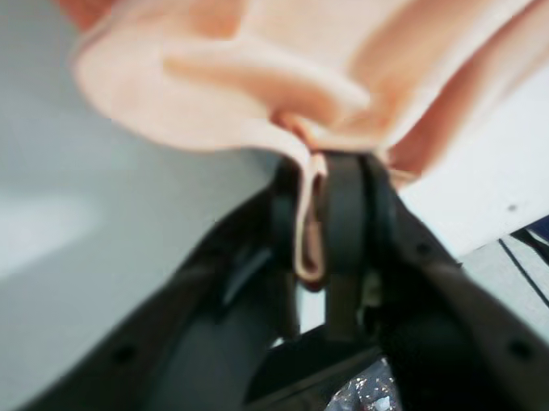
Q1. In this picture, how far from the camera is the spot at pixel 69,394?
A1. Approx. 6 cm

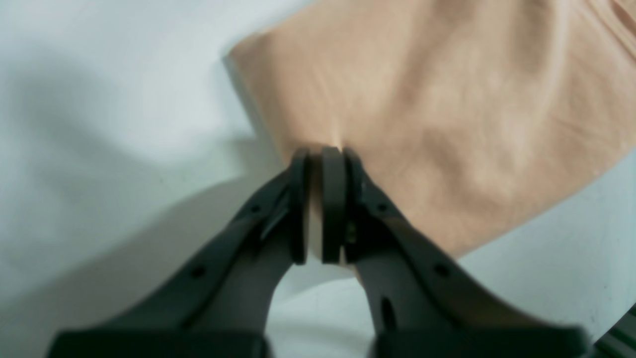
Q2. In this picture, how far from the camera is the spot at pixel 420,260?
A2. Approx. 6 cm

